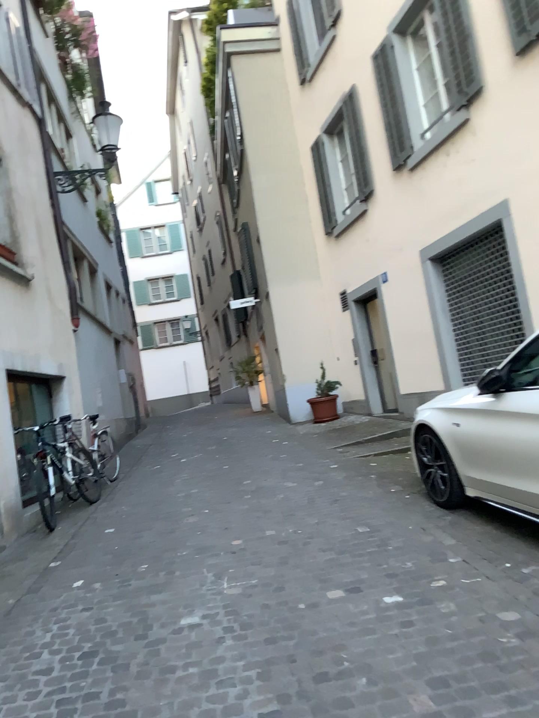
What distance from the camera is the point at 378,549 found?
12.7 feet

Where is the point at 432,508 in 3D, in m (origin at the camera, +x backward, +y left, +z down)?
(-4.58, -1.26, 1.21)

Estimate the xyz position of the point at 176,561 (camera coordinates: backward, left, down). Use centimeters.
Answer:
(-419, 64, 148)

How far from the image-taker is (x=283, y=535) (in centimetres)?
445

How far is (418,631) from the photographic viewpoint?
2756mm

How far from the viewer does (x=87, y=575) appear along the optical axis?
13.6 feet

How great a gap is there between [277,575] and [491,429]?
159 centimetres

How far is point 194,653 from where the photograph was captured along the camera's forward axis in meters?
2.83

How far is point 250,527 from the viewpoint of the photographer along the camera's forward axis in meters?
4.78

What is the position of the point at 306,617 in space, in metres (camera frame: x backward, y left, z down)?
(-3.05, -0.19, 1.36)

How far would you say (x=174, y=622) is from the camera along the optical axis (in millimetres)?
3193

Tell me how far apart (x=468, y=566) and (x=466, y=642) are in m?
0.84

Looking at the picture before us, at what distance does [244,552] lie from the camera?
4.19 meters

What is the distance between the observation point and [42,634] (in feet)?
10.8
